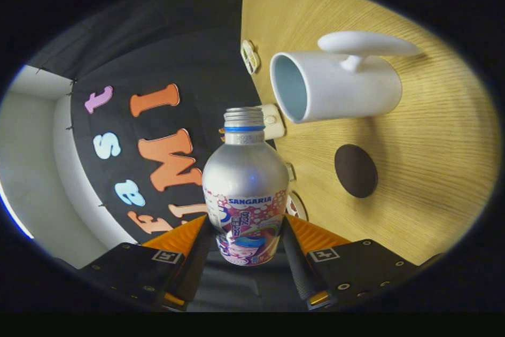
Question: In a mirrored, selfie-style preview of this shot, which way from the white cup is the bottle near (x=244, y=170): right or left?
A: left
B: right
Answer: B

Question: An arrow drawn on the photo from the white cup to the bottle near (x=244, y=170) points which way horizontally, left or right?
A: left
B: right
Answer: A

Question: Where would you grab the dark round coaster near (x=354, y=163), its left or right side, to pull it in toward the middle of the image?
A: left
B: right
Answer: A

